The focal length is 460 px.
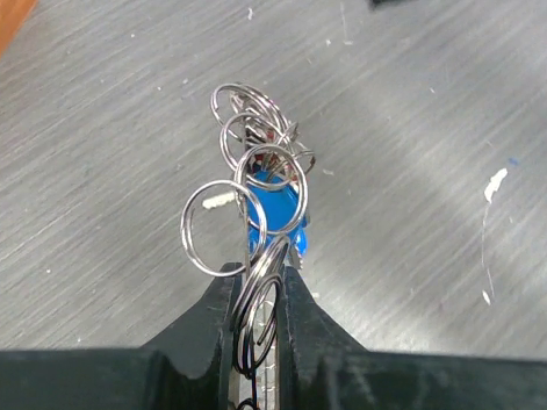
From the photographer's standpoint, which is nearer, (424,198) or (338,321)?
(338,321)

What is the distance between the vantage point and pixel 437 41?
1.329 feet

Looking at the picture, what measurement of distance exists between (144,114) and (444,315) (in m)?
0.269

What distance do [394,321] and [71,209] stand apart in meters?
0.243

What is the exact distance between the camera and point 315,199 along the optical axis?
0.342m

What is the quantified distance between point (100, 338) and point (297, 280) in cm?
21.8

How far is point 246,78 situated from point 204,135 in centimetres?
6.3

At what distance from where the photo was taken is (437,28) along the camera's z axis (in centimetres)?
41.1

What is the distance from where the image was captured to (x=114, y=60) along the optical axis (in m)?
0.374

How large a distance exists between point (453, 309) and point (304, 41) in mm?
247

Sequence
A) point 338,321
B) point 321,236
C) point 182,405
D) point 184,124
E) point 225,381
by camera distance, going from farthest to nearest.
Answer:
point 184,124 → point 321,236 → point 338,321 → point 225,381 → point 182,405

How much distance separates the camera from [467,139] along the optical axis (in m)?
0.371

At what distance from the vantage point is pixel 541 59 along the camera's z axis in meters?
0.407

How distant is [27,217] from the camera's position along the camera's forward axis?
1.052 feet

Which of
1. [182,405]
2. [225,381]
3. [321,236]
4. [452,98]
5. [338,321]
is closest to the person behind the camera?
[182,405]

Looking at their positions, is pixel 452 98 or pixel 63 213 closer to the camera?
pixel 63 213

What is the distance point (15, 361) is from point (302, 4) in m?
0.424

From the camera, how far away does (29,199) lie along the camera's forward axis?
32.6cm

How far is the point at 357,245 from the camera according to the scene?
0.332 m

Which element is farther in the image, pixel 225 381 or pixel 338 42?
pixel 338 42

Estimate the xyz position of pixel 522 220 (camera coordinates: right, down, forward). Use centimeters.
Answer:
(18.9, 1.2, 34.9)

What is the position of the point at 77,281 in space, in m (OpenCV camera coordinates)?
(-0.135, 0.053, 0.307)

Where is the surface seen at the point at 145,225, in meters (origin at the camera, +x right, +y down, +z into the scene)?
(-0.092, 0.015, 0.325)
